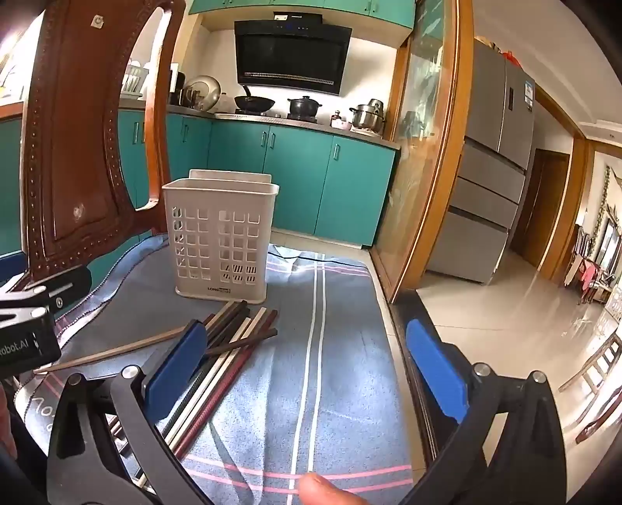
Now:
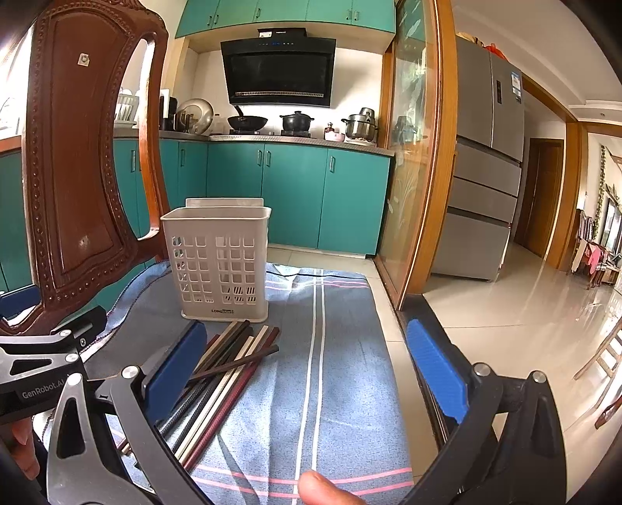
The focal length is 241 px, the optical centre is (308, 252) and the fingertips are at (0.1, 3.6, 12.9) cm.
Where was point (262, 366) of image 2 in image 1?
[258, 350]
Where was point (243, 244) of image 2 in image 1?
[248, 219]
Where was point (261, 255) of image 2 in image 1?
[264, 233]
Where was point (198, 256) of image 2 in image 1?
[199, 229]
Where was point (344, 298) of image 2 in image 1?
[345, 286]
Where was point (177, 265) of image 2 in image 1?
[175, 238]
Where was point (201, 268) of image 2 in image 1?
[201, 243]
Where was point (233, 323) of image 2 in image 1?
[229, 303]
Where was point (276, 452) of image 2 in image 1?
[271, 444]
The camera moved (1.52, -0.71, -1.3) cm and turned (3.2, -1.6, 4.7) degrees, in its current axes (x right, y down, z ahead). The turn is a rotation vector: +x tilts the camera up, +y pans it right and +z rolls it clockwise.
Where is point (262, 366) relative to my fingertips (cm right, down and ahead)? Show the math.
In image 1: (258, 350)
Lens distortion: too large to triangulate
Estimated depth ≈ 25.7 cm
Right of the camera ≈ -5.4 cm
Down from the camera ≈ 13.5 cm
From the fingertips = (right, down, depth) - fingertips = (-5.4, 13.5, 25.7) - (0.1, 3.6, 12.9) = (-5.5, 9.9, 12.8) cm
Between the fingers? no
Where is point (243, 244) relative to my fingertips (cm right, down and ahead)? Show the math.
In image 1: (248, 219)
Lens distortion: small
With the camera's turn undone = (248, 219) rotated by (-3.2, 1.6, -4.7) degrees = (253, 237)
Disparity in x = 253 - 243 = 10 px
Pixels from centre = 253 - 308 = -55 px
Depth = (focal length · move right - pixels from centre · move ahead) / disparity = (241 · 1.52 - (-55) · (-1.3)) / 10 = (366.32 - 71.5) / 10 = 294.82 / 10 = 29.5 cm
Right of the camera ≈ -8.1 cm
Down from the camera ≈ -1.1 cm
From the fingertips = (right, down, depth) - fingertips = (-8.1, -1.1, 29.5) - (0.1, 3.6, 12.9) = (-8.2, -4.7, 16.6) cm
Between the fingers? no
